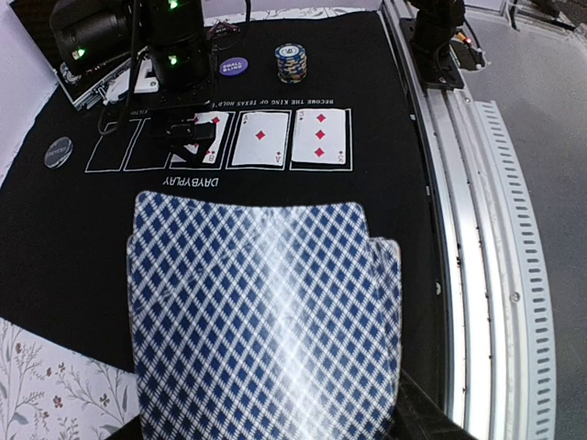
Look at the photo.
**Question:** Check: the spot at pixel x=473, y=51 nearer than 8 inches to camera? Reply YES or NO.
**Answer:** NO

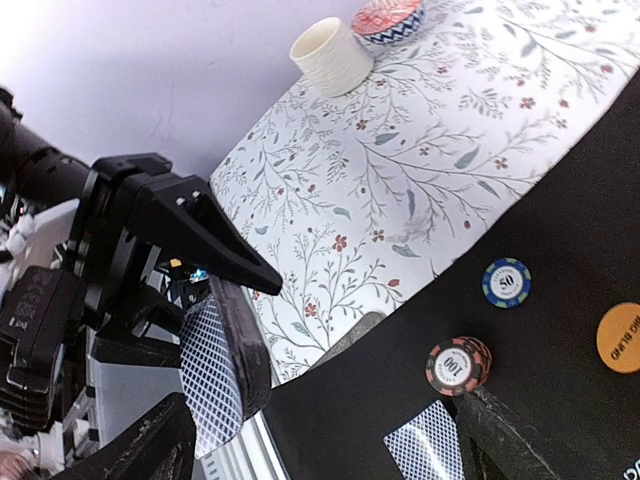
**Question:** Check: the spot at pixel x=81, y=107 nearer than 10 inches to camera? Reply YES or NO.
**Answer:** NO

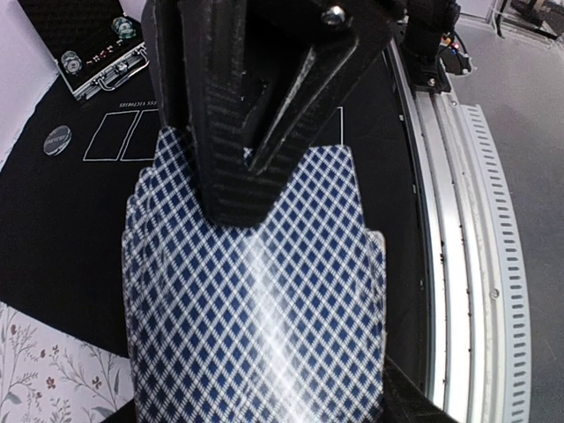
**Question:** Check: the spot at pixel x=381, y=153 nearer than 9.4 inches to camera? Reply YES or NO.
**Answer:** NO

